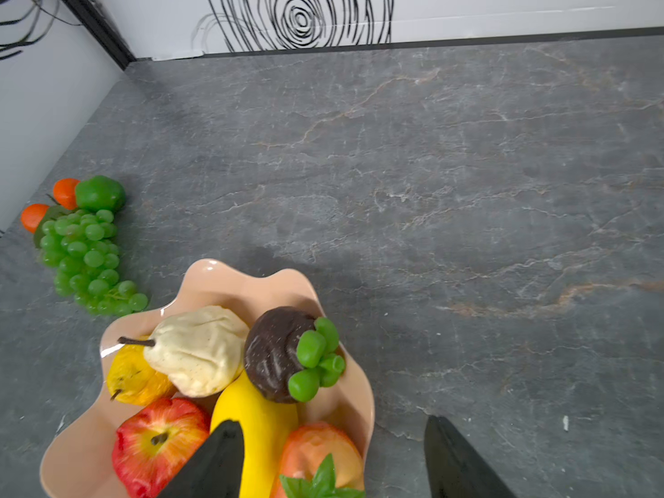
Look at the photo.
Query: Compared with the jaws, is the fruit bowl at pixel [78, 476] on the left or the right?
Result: left
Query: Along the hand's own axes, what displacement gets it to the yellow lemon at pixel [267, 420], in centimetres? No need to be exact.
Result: left 4 centimetres, then down 10 centimetres, then forward 8 centimetres
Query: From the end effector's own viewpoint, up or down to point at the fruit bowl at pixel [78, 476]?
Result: down
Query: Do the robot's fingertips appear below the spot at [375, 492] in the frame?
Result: no
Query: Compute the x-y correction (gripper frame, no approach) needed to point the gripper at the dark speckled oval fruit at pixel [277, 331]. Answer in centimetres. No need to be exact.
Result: left 3 centimetres, then down 4 centimetres
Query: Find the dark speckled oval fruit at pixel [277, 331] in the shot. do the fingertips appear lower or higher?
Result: lower
